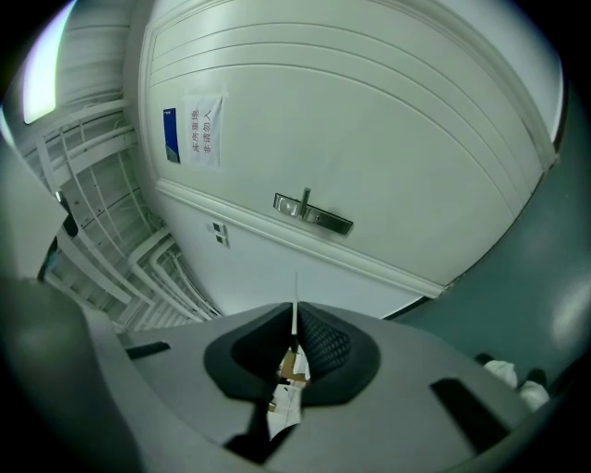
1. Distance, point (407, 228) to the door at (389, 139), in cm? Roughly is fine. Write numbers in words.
Thirty-four centimetres
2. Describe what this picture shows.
A fisheye view from a gripper shows a closed door turned on its side in the frame, with a metal handle and posted signs, beside a wall and a smooth floor.
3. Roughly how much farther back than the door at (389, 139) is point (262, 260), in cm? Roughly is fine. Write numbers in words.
Fifty-seven centimetres
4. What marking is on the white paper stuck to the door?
Red Chinese characters
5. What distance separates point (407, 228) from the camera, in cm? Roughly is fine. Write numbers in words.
Forty-six centimetres
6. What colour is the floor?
The floor is a dark bluish green.
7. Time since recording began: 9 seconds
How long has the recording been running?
It has been running for 9 seconds.
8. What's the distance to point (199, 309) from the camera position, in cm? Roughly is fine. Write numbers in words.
Two hundred nine centimetres
